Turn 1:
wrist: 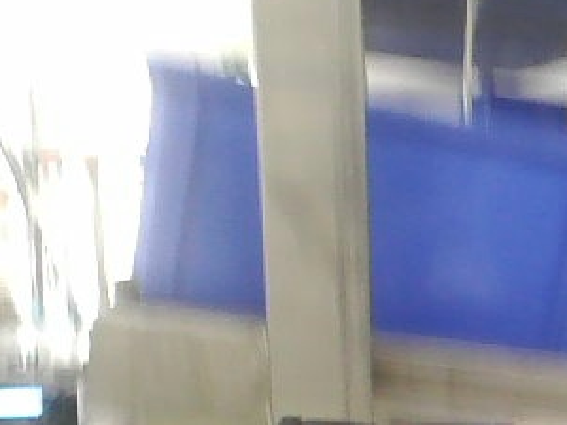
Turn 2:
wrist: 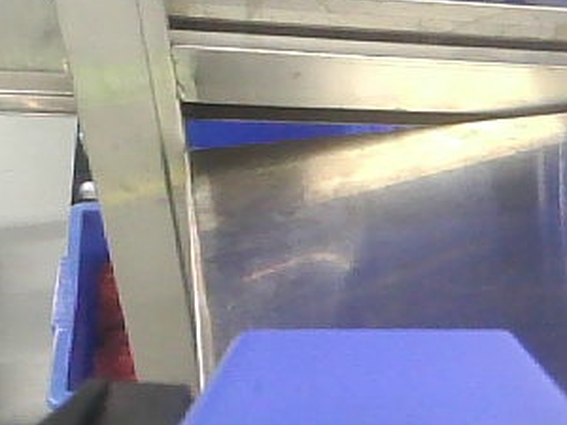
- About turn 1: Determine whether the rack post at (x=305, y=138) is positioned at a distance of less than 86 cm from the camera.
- Yes
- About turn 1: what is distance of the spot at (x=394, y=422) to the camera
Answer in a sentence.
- It's 56.9 cm away.
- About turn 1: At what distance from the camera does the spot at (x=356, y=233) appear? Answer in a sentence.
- The spot at (x=356, y=233) sits about 57.3 cm away.
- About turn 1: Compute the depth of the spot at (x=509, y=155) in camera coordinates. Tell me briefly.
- 66.5 cm.
